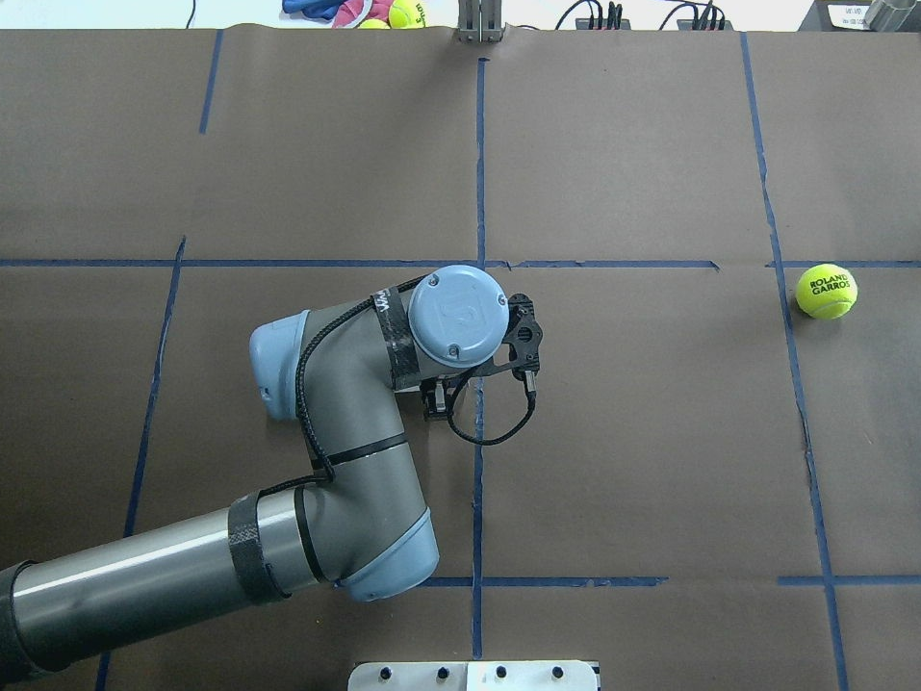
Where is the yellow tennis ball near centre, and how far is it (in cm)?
(823, 291), 82.3 cm
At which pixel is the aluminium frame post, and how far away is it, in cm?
(480, 19), 99.2 cm
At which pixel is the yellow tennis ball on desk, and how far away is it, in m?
(402, 12), 1.116 m
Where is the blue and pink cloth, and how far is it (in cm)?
(344, 11), 116.6 cm
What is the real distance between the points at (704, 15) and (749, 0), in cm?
15.4
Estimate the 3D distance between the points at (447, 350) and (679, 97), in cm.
69.1
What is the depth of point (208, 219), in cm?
91.7
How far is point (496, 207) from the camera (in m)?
0.93
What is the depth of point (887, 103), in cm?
99.1
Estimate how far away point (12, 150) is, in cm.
94.6
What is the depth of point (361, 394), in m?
0.50
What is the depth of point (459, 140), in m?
0.97
